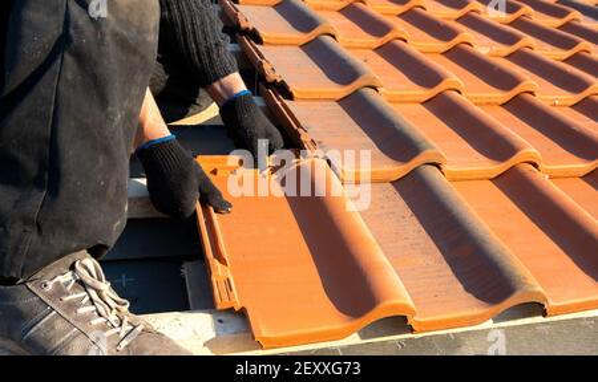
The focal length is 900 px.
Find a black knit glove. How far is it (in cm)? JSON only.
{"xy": [178, 181], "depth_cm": 141.6}
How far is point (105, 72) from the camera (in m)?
1.218
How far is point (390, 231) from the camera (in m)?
1.476
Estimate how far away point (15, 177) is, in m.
1.214
